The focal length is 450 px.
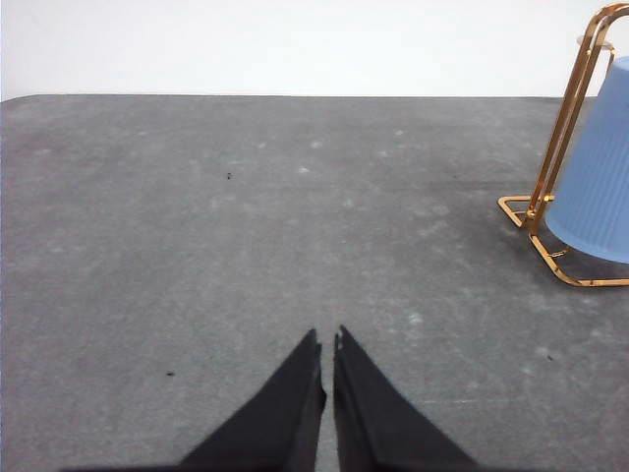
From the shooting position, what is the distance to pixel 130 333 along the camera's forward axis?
274 mm

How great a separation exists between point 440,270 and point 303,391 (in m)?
0.262

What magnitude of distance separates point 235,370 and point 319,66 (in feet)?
1.783

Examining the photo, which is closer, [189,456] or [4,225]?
[189,456]

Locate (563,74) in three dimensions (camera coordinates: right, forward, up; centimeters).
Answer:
(37.3, 70.9, 25.5)

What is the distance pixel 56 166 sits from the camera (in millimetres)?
467

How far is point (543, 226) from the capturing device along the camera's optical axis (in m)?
0.391

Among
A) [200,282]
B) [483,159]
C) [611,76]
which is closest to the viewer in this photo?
[611,76]

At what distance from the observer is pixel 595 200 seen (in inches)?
11.03

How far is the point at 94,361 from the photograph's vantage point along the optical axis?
0.257 metres

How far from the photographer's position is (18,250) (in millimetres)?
344

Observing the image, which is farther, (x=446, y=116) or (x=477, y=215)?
(x=446, y=116)

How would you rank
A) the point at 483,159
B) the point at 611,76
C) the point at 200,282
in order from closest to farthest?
the point at 611,76, the point at 200,282, the point at 483,159

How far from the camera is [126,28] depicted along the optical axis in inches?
25.03

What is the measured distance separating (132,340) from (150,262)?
0.264 ft

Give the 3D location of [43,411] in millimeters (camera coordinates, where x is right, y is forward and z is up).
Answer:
(-145, 228, -90)

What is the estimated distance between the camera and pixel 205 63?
2.191 feet

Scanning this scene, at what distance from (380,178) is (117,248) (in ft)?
0.843

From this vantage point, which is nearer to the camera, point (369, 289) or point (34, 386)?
point (34, 386)

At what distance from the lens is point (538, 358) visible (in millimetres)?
267

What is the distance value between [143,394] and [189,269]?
108 mm

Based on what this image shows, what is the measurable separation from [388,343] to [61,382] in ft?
0.606

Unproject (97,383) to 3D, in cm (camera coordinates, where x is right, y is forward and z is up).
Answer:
(-12.5, 24.4, -8.0)
